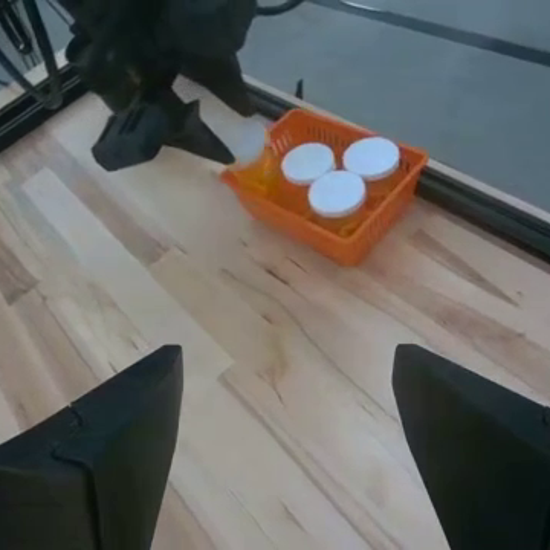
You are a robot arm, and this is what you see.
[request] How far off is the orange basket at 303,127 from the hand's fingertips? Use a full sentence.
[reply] Measured at the fingertips, my distance to the orange basket at 303,127 is 418 millimeters.
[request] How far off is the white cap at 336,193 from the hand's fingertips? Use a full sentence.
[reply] Measured at the fingertips, my distance to the white cap at 336,193 is 305 millimeters.
